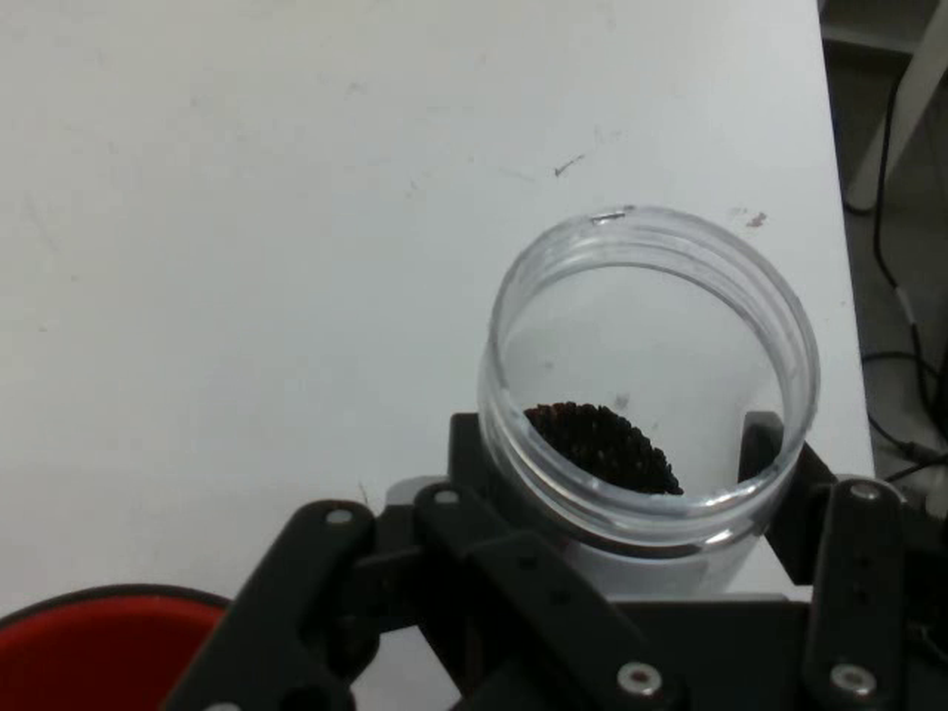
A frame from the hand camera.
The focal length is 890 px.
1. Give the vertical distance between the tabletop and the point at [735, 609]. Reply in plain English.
It's 0.22 m up.
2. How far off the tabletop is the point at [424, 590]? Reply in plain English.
It's 0.19 m up.
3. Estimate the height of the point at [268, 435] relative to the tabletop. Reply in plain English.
Its height is 0.00 m.
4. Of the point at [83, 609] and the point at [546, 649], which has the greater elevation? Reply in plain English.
The point at [546, 649] is higher.
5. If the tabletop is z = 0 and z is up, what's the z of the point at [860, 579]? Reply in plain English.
Its height is 0.22 m.
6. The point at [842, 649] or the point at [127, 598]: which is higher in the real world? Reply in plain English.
It's the point at [842, 649].
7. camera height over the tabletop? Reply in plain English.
The camera is at 0.33 m.
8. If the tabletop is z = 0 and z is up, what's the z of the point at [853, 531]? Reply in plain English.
Its height is 0.21 m.
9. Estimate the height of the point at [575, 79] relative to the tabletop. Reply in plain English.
It's 0.00 m up.
